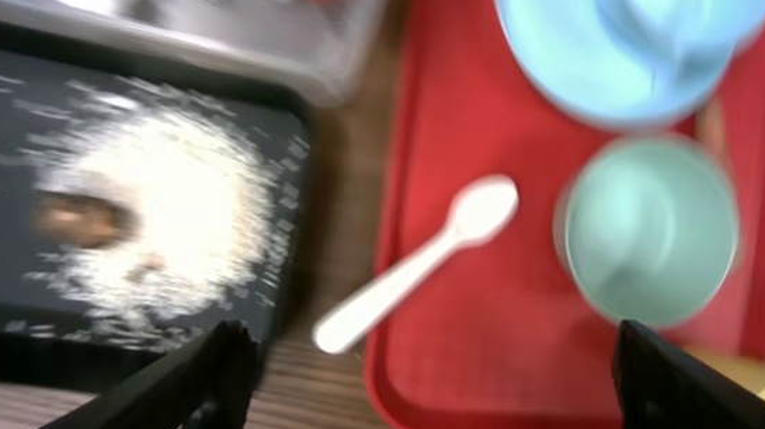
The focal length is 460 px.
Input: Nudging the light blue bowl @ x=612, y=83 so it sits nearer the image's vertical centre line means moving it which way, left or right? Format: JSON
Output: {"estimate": "left"}
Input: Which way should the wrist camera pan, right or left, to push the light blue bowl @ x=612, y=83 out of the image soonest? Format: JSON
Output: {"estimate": "left"}
